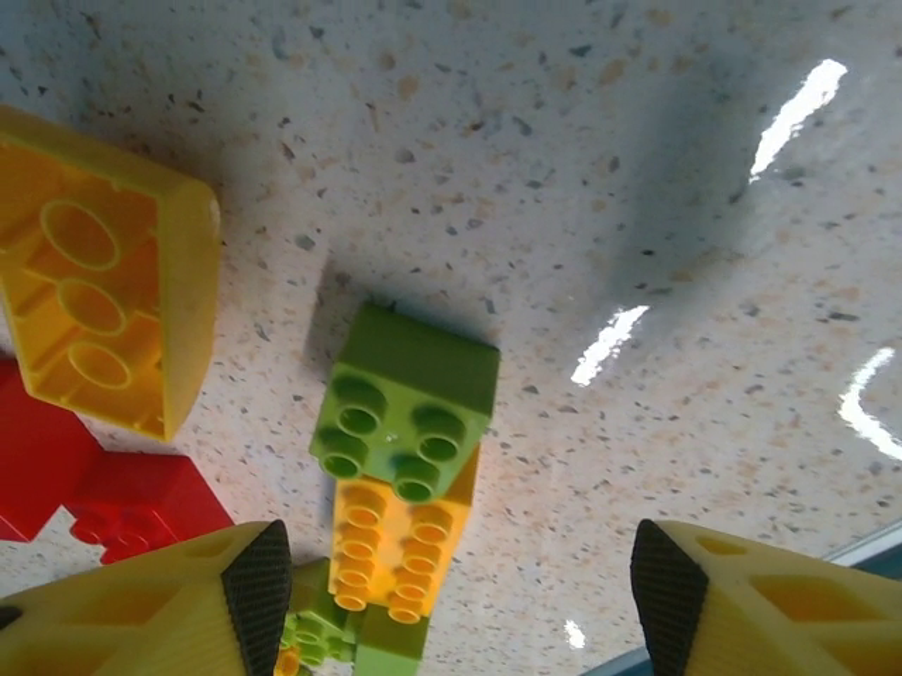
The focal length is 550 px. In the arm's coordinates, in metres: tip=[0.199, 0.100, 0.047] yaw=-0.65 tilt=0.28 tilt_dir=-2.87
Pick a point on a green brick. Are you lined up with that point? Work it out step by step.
Green brick: at (402, 409)
Spot straight below the gripper: (478, 452)
Error right in the image ≈ -0.015 m
Error up in the image ≈ 0.010 m
Image right, in the arm's axes = (cos(yaw), sin(yaw)) = (cos(-0.65), sin(-0.65)) = (0.796, -0.605)
Image up, in the arm's axes = (-sin(yaw), cos(yaw)) = (0.605, 0.796)
Move = error right × image right + error up × image up = -0.015 × (0.796, -0.605) + 0.010 × (0.605, 0.796) = (-0.006, 0.017) m
New position = tip + move = (0.199, 0.100) + (-0.006, 0.017) = (0.193, 0.117) m
Distance to move = √((-0.006)² + 0.017²) = 0.018 m
Lined up (within 0.02 m)? 0.018 < 0.02, so yes
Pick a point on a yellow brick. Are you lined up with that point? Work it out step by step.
Yellow brick: at (392, 554)
Spot straight below the gripper: (478, 452)
Error right in the image ≈ -0.022 m
Error up in the image ≈ -0.047 m
Image right, in the arm's axes = (cos(yaw), sin(yaw)) = (cos(-0.65), sin(-0.65)) = (0.796, -0.605)
Image up, in the arm's axes = (-sin(yaw), cos(yaw)) = (0.605, 0.796)
Move = error right × image right + error up × image up = -0.022 × (0.796, -0.605) + (-0.047) × (0.605, 0.796) = (-0.046, -0.024) m
New position = tip + move = (0.199, 0.100) + (-0.046, -0.024) = (0.153, 0.076) m
Distance to move = √((-0.046)² + (-0.024)²) = 0.052 m
Lined up (within 0.02 m)? 0.052 ≥ 0.02, so no
